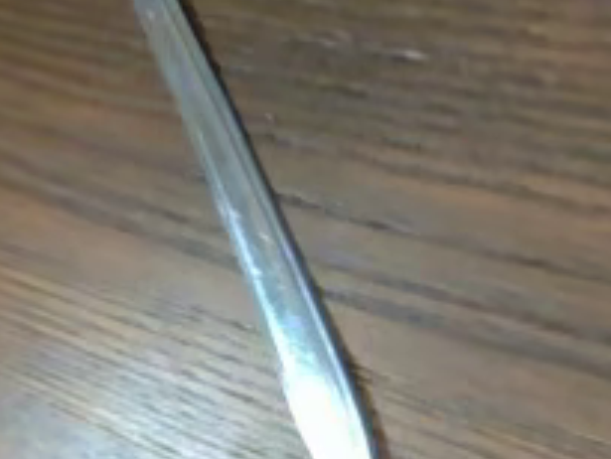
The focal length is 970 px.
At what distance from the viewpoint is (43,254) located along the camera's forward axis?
157 millimetres

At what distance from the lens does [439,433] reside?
0.133m

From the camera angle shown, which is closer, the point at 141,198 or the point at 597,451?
the point at 597,451

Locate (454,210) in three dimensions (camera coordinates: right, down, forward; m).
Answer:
(0.017, -0.002, 0.124)

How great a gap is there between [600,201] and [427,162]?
2.0 centimetres

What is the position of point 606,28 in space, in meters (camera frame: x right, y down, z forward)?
(0.030, -0.021, 0.112)

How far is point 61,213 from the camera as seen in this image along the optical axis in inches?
6.03

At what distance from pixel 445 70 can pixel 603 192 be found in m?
0.022

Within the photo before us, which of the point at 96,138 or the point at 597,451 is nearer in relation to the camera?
the point at 597,451

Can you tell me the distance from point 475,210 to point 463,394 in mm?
24

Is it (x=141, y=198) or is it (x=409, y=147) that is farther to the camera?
(x=141, y=198)

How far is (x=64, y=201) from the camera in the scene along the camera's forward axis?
0.499 ft

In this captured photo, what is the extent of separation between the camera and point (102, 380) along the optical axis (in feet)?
0.520

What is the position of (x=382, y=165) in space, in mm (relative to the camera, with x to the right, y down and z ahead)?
(9, -8, 126)

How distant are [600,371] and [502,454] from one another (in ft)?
0.057

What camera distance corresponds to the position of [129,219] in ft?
0.482

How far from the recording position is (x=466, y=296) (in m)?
0.126

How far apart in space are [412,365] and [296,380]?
0.017 meters

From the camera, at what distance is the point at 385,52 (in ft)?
0.403

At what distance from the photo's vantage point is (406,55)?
0.399ft
